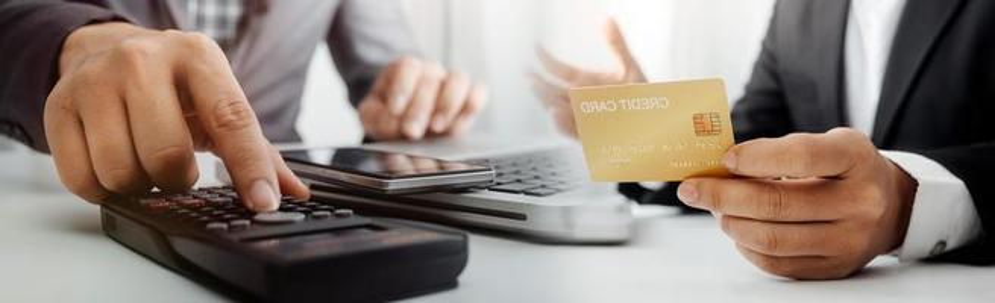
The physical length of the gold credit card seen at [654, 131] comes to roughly 8.4 cm.
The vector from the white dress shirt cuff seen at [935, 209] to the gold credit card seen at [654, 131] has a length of 19.1 cm.
